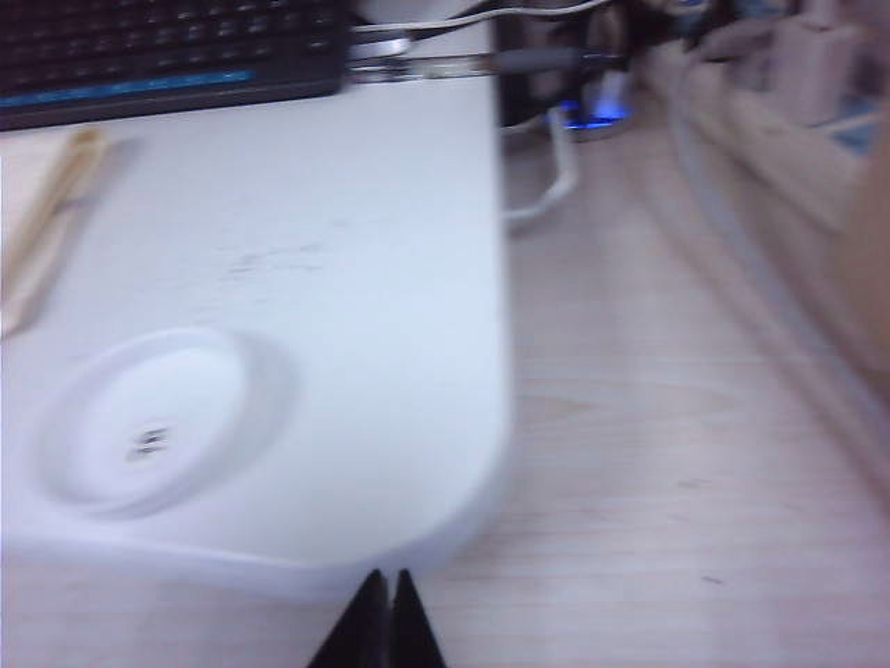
do i go right to grab the cloth at pixel (49, 224)? No.
From the camera, how far is the cloth at pixel (49, 224)? Give it in centimetres. A rough figure will do. 28 cm.
